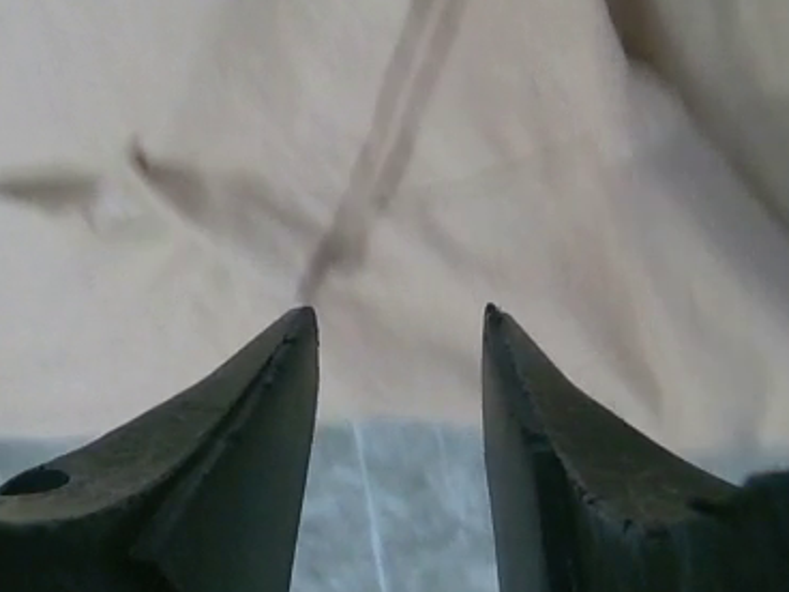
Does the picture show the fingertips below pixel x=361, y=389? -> no
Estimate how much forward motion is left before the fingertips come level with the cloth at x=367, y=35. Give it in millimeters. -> 104
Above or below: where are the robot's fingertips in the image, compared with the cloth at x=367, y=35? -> below
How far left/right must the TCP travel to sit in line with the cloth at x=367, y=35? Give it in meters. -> 0.012 to the left
